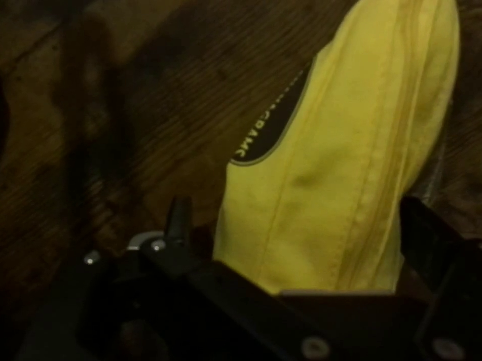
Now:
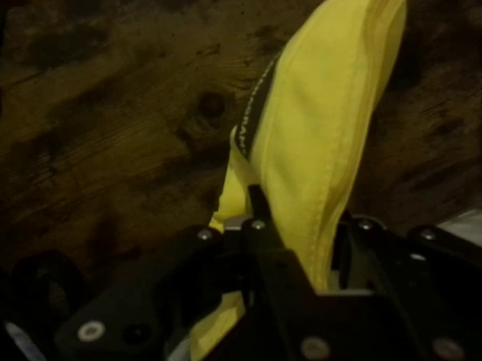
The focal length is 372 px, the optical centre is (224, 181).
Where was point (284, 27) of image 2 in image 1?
out of view
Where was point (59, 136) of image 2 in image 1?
[112, 141]
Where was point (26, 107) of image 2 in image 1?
[46, 98]
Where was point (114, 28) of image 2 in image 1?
out of view
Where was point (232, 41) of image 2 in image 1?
out of view
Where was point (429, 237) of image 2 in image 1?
on the gripper
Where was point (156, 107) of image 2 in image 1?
[284, 48]
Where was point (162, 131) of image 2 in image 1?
hidden
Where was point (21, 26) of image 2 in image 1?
out of view
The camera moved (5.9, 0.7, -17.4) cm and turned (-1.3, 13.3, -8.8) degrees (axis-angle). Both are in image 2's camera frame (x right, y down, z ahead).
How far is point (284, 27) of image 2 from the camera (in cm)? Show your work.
In image 1: out of view, so can't triangulate
Estimated depth ~ 33.6 cm
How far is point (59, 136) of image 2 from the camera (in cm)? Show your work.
In image 1: (112, 141)
Lens distortion: small
With the camera's turn undone = (112, 141) rotated by (1.3, -13.3, 8.8) degrees = (18, 102)
Disparity in x = 18 - 59 = -41 px
Pixels from centre = 18 - 224 = -206 px
Depth = (focal length * move right - pixels from centre * move ahead) / disparity = (372 * 5.9 - (-206) * (-17.4)) / (-41) = (2194.8 - 3584.4) / (-41) = -1389.6 / (-41) = 33.9 cm
